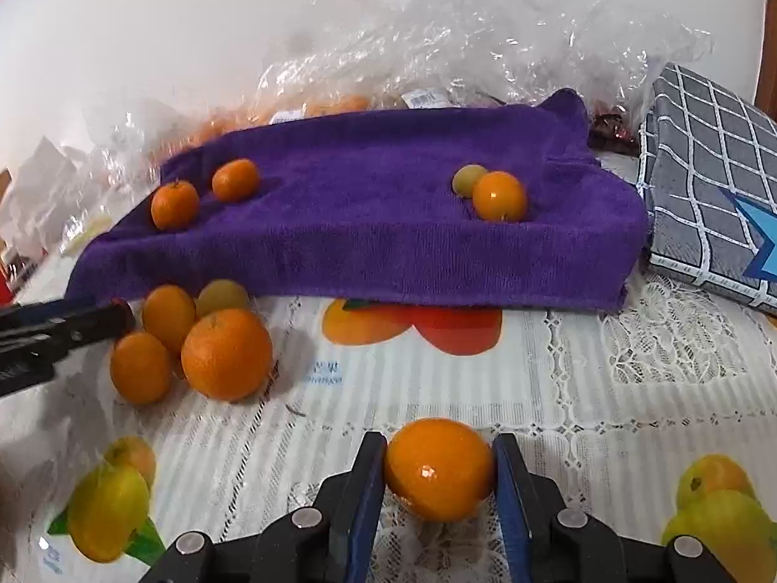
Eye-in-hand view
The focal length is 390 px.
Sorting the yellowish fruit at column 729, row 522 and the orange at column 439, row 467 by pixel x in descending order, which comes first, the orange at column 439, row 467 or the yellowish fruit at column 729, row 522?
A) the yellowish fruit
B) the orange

A)

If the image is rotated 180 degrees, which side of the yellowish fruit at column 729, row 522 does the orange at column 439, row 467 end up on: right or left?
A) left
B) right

B)

